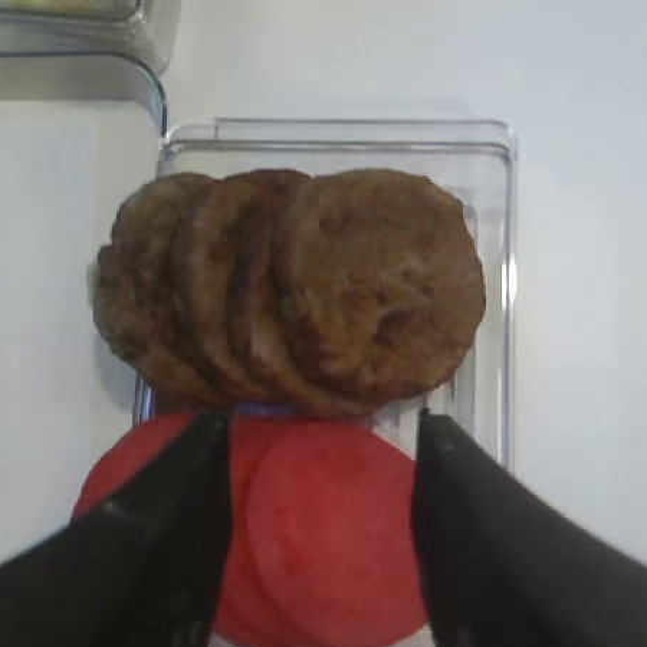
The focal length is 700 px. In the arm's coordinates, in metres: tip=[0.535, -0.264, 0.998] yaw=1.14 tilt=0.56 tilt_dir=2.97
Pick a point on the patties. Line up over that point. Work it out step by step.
Patties: pixel (292, 282)
Where the gripper would land: (380, 473)
Gap right in the picture ≈ -0.025 m
Gap up in the picture ≈ 0.063 m
Picture right, in the arm's axes = (cos(yaw), sin(yaw)) = (cos(1.14), sin(1.14)) = (0.418, 0.909)
Picture up, in the arm's axes = (-sin(yaw), cos(yaw)) = (-0.909, 0.418)
Move = gap right · picture right + gap up · picture up = -0.025 · (0.418, 0.909) + 0.063 · (-0.909, 0.418) = (-0.068, 0.004) m
Goal = tip + move = (0.535, -0.264) + (-0.068, 0.004) = (0.467, -0.260) m
Length of the move = √((-0.068)² + 0.004²) = 0.068 m
Already lined up (within 0.02 m)? 0.068 ≥ 0.02, so no
